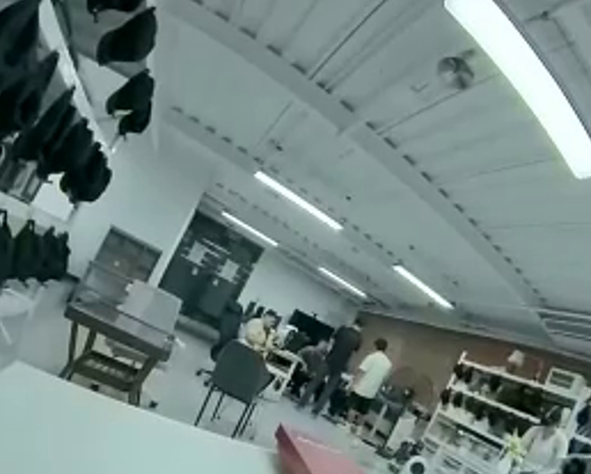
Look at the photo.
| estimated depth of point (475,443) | 326.6 cm. |
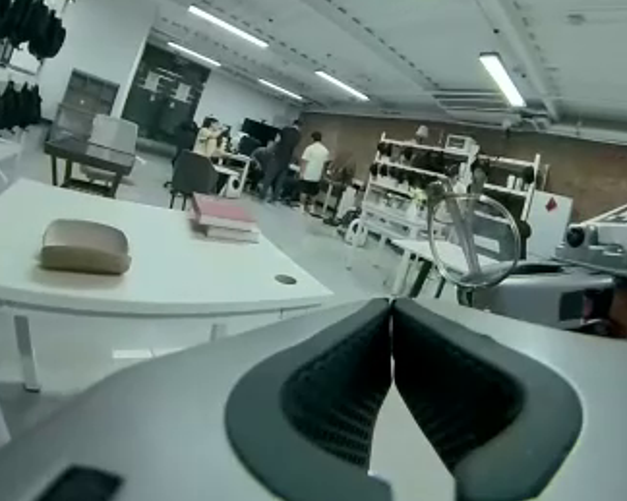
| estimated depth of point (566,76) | 211.2 cm. |
